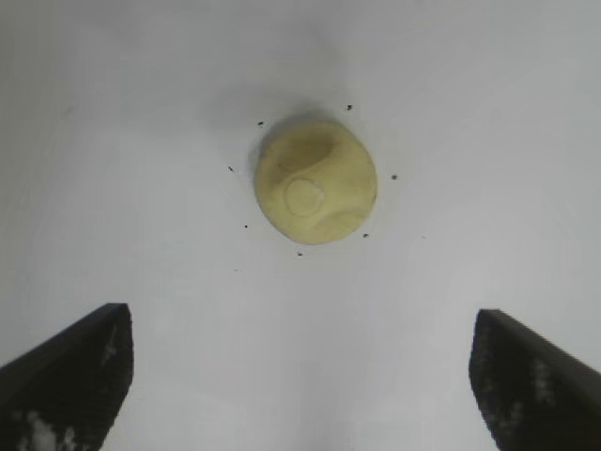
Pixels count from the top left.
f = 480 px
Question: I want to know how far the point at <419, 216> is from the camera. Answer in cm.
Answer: about 26.0 centimetres

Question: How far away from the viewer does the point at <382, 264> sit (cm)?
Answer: about 26.5 centimetres

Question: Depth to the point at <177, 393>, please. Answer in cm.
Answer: about 28.2 centimetres

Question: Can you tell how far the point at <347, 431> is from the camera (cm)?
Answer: about 28.2 centimetres

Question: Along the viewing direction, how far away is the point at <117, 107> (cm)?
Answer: about 25.8 centimetres

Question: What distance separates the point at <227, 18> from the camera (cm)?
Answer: about 24.8 centimetres

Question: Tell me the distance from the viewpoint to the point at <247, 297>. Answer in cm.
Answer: about 27.1 centimetres

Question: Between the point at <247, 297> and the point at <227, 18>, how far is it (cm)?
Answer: about 14.9 centimetres

